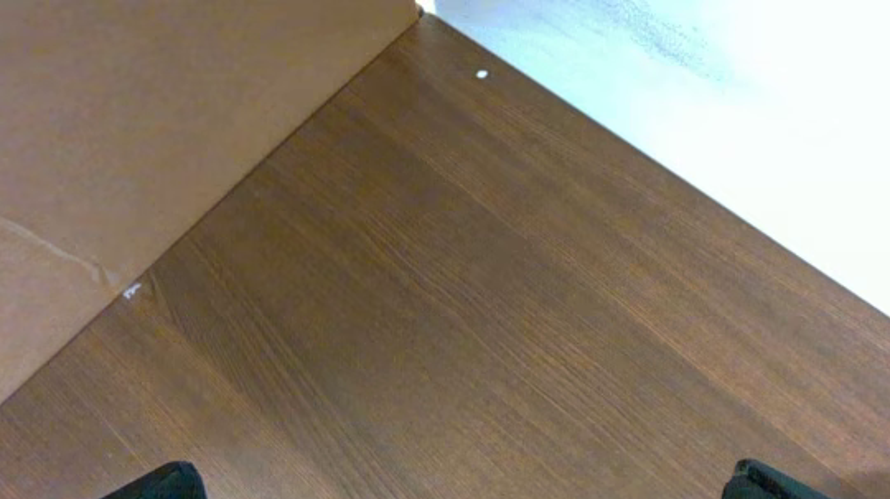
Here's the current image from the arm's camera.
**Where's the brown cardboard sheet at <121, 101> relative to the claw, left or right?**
The answer is left.

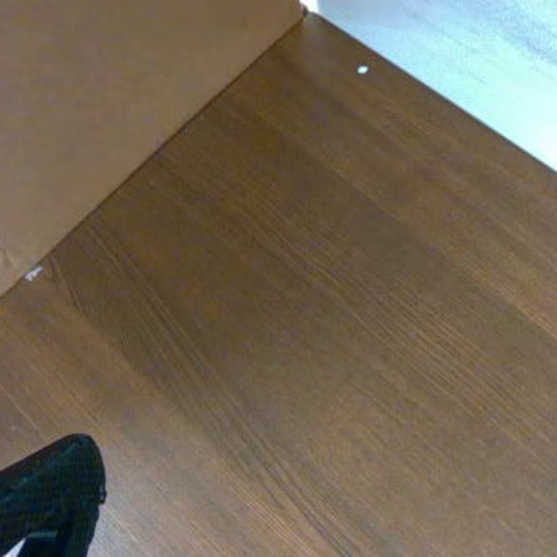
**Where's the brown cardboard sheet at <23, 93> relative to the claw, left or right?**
The answer is left.

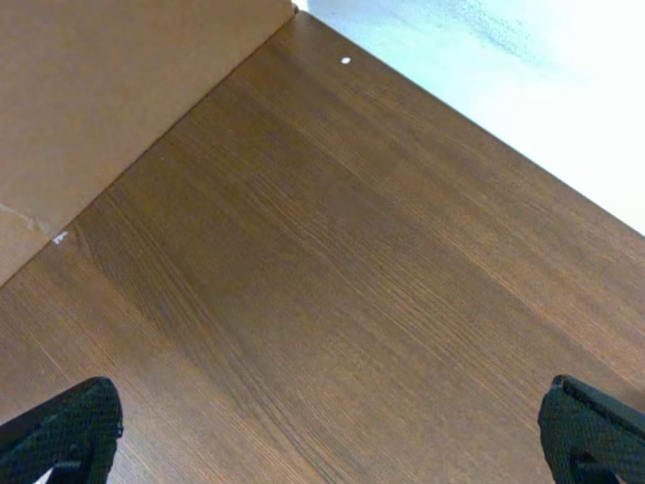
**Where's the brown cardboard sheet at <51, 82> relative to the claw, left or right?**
The answer is left.

